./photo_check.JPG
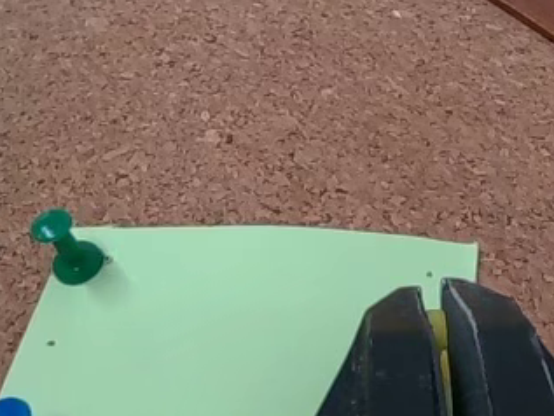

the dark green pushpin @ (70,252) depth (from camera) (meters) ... 0.124
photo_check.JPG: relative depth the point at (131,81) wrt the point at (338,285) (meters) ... 0.044
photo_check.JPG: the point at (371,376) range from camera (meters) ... 0.071
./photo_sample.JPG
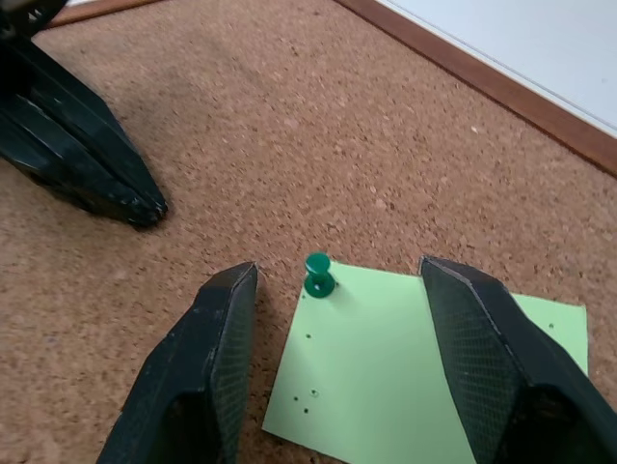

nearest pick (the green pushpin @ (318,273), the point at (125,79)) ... green pushpin @ (318,273)
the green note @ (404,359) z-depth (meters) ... 0.097
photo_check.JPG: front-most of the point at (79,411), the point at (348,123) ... point at (79,411)
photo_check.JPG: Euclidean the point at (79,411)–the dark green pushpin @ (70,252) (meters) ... 0.028
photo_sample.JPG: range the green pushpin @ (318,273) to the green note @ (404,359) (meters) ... 0.031
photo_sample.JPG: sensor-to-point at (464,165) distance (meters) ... 0.141
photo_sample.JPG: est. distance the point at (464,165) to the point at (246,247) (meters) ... 0.087
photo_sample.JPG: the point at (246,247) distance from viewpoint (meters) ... 0.119
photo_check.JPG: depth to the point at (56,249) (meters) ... 0.123
